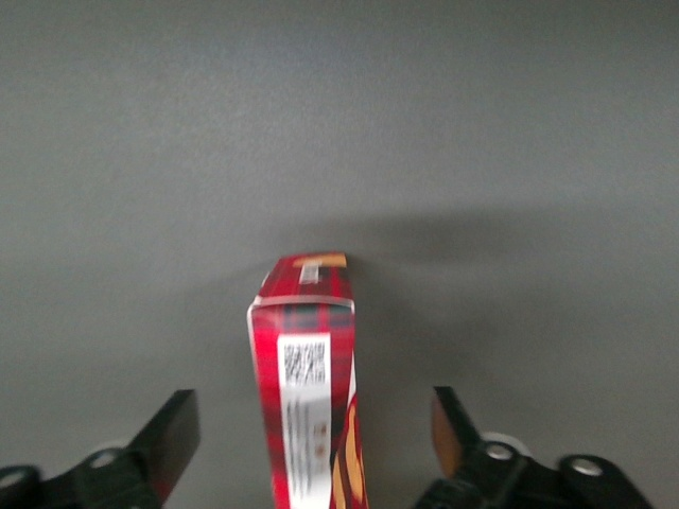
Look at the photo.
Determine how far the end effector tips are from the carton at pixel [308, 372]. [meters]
~0.017 meters.
